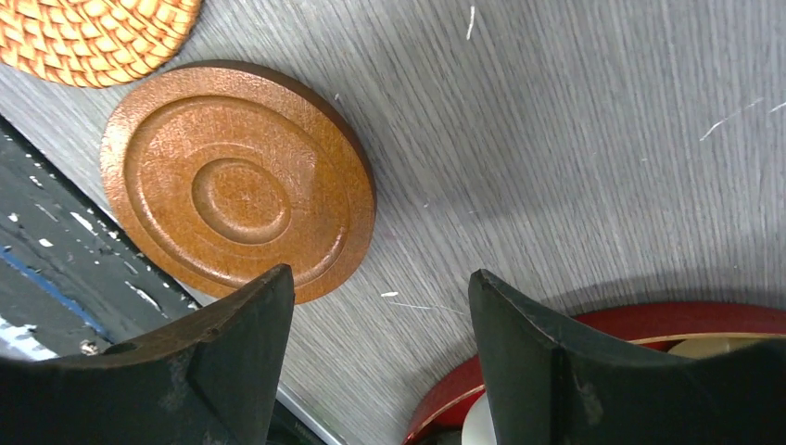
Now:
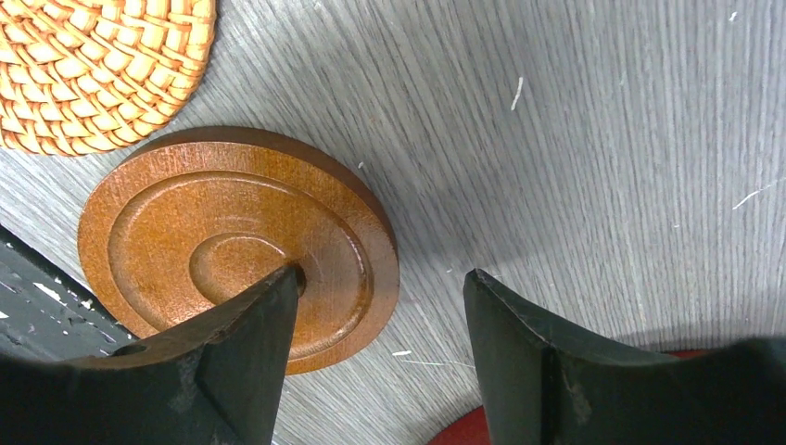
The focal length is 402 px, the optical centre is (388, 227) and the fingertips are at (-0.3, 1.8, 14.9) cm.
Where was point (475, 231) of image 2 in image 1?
[446, 163]
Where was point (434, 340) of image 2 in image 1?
[419, 281]
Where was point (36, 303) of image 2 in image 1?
[73, 232]
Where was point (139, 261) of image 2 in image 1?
[150, 186]
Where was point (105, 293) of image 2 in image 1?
[123, 215]
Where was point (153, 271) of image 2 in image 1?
[162, 196]
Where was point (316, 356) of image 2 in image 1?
[305, 287]
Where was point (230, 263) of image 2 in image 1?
[227, 192]
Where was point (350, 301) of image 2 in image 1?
[332, 230]
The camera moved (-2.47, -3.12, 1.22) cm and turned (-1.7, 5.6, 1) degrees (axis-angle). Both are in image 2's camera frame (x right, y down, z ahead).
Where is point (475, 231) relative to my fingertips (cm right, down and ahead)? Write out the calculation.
Match in image 1: (446, 163)
Lens distortion: small
Corrected for the turn = (446, 163) rotated by (1.7, -5.6, -1) degrees = (405, 151)
Disparity in y = 151 - 231 = -80 px
Pixels from centre = 151 - 227 = -76 px
Depth = (focal length * move down - pixels from centre * move ahead) / disparity = (402 * (-3.12) - (-76) * 1.22) / (-80) = (-1254.24 - (-92.72)) / (-80) = -1161.52 / (-80) = 14.5 cm
Right of the camera = (x - centre x) * depth / focal length = (475 - 388) * 14.5 / 402 = 3.1 cm
Down from the camera = (y - centre y) * depth / focal length = (231 - 227) * 14.5 / 402 = 0.1 cm
From the fingertips = (right, down, depth) - fingertips = (3.1, 0.1, 14.5) - (-0.3, 1.8, 14.9) = (3.4, -1.7, -0.4) cm
Between the fingers? maybe
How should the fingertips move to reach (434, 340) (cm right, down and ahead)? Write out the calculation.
Match in image 1: (419, 281)
Lens distortion: small
Corrected for the turn = (419, 281) rotated by (1.7, -5.6, -1) degrees = (380, 269)
Disparity in y = 269 - 340 = -71 px
Pixels from centre = 269 - 227 = 42 px
Depth = (focal length * move down - pixels from centre * move ahead) / disparity = (402 * (-3.12) - 42 * 1.22) / (-71) = (-1254.24 - 51.24) / (-71) = -1305.48 / (-71) = 18.4 cm
Right of the camera = (x - centre x) * depth / focal length = (434 - 388) * 18.4 / 402 = 2.1 cm
Down from the camera = (y - centre y) * depth / focal length = (340 - 227) * 18.4 / 402 = 5.2 cm
From the fingertips = (right, down, depth) - fingertips = (2.1, 5.2, 18.4) - (-0.3, 1.8, 14.9) = (2.4, 3.4, 3.5) cm
Between the fingers? no
